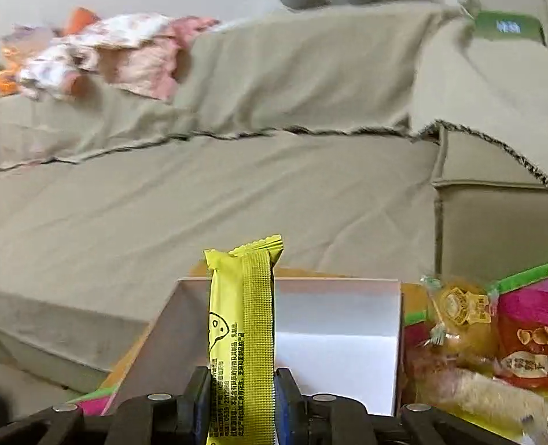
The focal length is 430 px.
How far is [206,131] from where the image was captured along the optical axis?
1.106 m

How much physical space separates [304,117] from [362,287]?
0.720 metres

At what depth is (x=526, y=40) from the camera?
701mm

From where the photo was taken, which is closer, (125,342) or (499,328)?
(499,328)

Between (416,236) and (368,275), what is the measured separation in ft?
0.355

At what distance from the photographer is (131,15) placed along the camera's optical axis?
1.057m

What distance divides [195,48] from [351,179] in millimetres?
550

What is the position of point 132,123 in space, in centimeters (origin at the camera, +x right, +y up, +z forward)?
(-39.8, 29.2, 117.3)

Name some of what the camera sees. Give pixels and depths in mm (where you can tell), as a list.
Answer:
- beige covered sofa [177,209]: 787 mm
- long yellow snack packet [241,347]

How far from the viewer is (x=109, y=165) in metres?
1.079

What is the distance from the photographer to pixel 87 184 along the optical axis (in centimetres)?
100.2

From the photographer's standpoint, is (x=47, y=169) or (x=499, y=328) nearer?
(x=499, y=328)

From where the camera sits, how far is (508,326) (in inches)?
12.94

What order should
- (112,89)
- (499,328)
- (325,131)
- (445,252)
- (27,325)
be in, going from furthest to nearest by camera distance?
(112,89)
(325,131)
(27,325)
(445,252)
(499,328)

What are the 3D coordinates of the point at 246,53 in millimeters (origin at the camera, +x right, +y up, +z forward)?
(-59, 408, 981)

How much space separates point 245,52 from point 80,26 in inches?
26.91

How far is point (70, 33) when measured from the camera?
4.118 feet

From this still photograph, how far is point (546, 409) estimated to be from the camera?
9.66 inches
